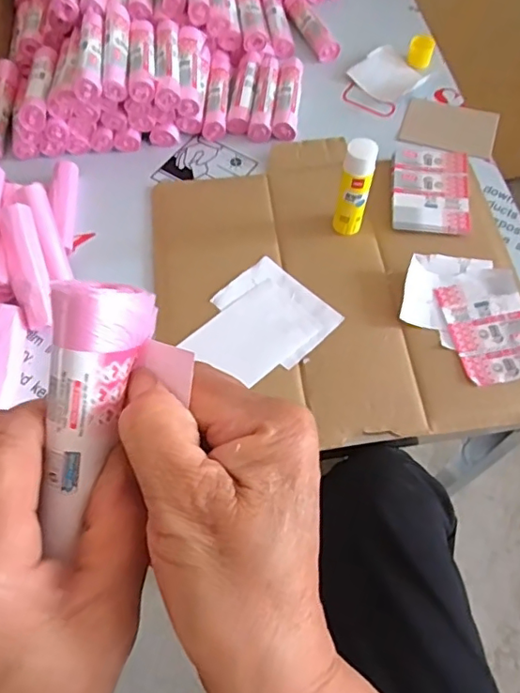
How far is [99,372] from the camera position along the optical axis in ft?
0.562

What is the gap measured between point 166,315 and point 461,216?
32.5 centimetres

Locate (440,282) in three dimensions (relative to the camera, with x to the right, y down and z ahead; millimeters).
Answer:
(180, -64, 549)

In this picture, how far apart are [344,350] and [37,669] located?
16.01 inches

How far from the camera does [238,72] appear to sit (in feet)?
2.264

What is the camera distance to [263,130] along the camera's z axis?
0.645 metres

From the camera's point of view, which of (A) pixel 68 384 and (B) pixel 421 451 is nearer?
(A) pixel 68 384

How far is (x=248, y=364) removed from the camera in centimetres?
51.2

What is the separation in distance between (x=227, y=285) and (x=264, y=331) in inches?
2.56

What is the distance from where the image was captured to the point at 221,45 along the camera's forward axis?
0.692 m

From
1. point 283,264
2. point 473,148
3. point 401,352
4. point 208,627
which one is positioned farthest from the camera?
point 473,148

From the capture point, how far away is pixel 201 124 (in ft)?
2.136

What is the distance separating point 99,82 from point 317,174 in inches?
9.74

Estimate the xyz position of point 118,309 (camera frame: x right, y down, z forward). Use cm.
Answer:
(-4.4, -1.2, 17.3)

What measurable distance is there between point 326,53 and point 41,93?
1.174 ft

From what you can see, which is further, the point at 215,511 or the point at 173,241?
the point at 173,241

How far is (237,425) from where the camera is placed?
0.562ft

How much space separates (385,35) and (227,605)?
2.799 feet

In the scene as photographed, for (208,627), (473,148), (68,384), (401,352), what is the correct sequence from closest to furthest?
(208,627) < (68,384) < (401,352) < (473,148)

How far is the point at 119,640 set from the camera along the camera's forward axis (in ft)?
0.551

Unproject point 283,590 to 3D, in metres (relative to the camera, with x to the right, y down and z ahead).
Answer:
(0.007, 0.068, 0.155)

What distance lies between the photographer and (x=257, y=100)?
0.658 m

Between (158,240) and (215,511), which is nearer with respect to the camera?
(215,511)
